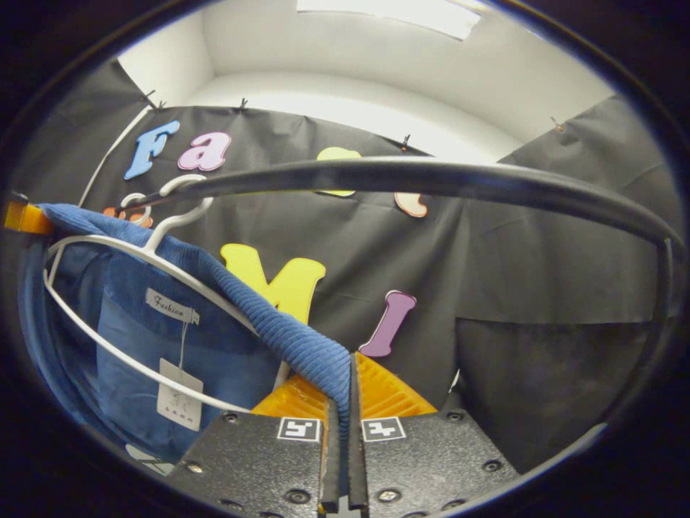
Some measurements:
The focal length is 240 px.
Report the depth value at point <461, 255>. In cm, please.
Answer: 90.6 cm
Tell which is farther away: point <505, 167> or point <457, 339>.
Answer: Point <457, 339>
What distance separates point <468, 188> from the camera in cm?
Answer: 8.0 cm
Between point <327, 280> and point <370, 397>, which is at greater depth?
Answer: Point <327, 280>
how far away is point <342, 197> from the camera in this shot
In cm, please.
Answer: 82.1 cm
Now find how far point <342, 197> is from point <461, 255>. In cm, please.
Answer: 57.3 cm
